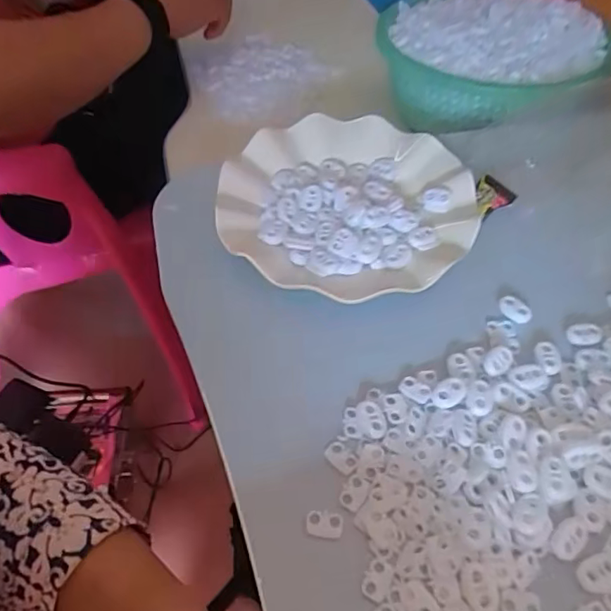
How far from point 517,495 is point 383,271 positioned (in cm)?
15.6

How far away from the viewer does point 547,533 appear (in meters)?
0.27

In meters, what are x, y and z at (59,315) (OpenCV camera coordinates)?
(-0.595, 0.023, 1.336)

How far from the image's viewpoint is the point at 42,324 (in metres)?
1.38

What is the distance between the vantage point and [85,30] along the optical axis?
1.528ft

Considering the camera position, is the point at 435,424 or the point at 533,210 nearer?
the point at 435,424

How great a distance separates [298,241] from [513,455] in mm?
187

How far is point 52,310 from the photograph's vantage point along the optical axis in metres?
1.33

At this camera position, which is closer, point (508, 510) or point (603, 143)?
point (508, 510)

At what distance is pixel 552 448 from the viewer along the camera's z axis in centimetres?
29.3

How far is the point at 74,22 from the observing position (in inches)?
18.36

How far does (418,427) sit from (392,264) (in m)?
0.11

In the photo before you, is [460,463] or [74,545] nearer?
[74,545]

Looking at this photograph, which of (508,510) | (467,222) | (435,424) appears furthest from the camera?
(467,222)

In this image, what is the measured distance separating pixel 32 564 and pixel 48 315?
1.21m

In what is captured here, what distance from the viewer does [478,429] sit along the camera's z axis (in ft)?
1.01

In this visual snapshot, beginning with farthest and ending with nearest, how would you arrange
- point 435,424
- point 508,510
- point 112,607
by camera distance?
point 435,424 → point 508,510 → point 112,607

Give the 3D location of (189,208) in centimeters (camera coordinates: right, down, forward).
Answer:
(-8.8, -7.3, 41.8)

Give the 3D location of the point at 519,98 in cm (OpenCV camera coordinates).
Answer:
(18.7, -18.1, 48.4)

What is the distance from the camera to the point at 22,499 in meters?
0.28

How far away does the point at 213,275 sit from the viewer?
45.1 cm

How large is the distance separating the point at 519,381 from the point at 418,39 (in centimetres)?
38.4

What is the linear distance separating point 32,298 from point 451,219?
1.19 metres
